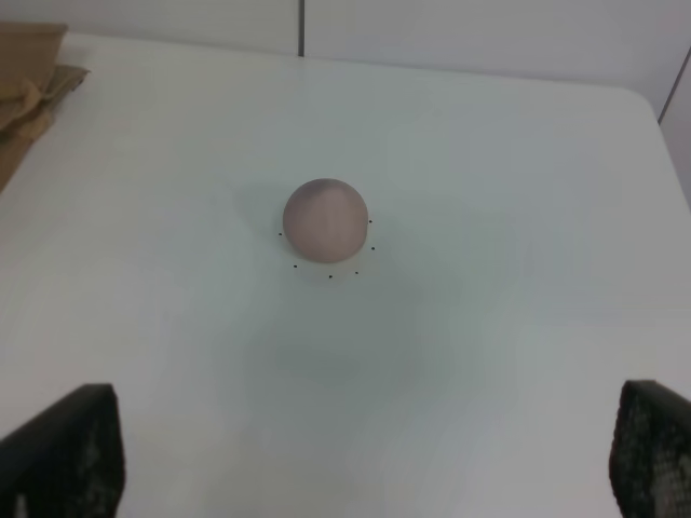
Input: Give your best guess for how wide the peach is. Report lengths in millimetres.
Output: About 65mm.
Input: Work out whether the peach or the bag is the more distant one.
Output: The bag.
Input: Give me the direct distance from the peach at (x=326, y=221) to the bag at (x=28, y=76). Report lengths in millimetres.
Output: About 341mm.
